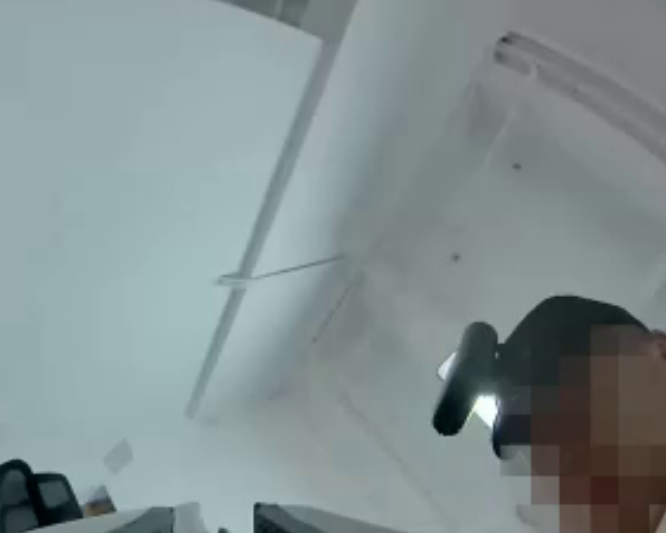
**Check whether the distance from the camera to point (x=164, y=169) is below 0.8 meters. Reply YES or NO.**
NO

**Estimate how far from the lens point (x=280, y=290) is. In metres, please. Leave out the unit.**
2.00

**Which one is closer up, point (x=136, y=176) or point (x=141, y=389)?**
point (x=136, y=176)

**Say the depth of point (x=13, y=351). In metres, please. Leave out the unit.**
0.92

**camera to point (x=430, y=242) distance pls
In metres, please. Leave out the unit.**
2.47

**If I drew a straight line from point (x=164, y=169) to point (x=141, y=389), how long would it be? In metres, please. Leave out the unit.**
1.26

